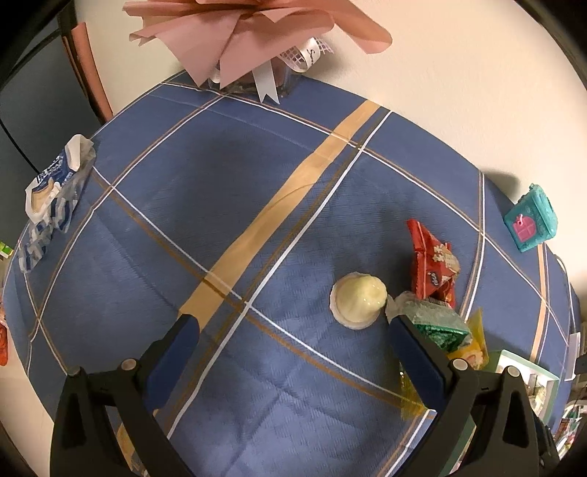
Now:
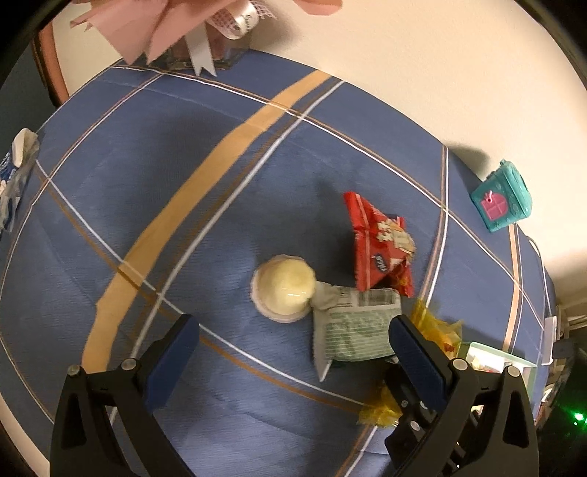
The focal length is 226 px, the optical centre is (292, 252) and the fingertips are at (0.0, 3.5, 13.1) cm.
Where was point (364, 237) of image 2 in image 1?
[423, 258]
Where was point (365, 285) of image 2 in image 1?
[422, 298]
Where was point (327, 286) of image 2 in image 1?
[394, 298]
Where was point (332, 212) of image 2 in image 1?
[393, 237]
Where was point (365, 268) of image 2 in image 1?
[422, 283]
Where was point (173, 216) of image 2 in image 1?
[257, 235]
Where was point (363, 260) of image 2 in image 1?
[421, 276]
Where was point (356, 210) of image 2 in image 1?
[417, 235]
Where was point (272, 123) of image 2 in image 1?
[337, 154]
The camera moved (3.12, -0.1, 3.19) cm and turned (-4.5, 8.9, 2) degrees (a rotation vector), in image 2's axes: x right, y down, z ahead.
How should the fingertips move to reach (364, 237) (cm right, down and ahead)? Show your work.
In image 1: (423, 258)
Lens distortion: too large to triangulate
Depth ≈ 13.7 cm
Right of the camera = (x − centre x) × depth ÷ focal length = (364 − 292) × 13.7 ÷ 226 = 4.4 cm
Down from the camera = (y − centre y) × depth ÷ focal length = (237 − 252) × 13.7 ÷ 226 = -0.9 cm
From the fingertips = (right, down, depth) − fingertips = (4.4, -0.9, 13.7) − (0.0, 3.5, 13.1) = (4.4, -4.4, 0.6) cm
Between the fingers? no
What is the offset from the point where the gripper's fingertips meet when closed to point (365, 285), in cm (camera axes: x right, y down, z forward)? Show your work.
In image 1: (422, 298)
Lens distortion: too large to triangulate
Depth ≈ 13.0 cm
Right of the camera ≈ 4.4 cm
Down from the camera ≈ 2.0 cm
From the fingertips = (right, down, depth) − fingertips = (4.4, 2.0, 13.0) − (0.0, 3.5, 13.1) = (4.4, -1.5, -0.1) cm
Between the fingers? maybe
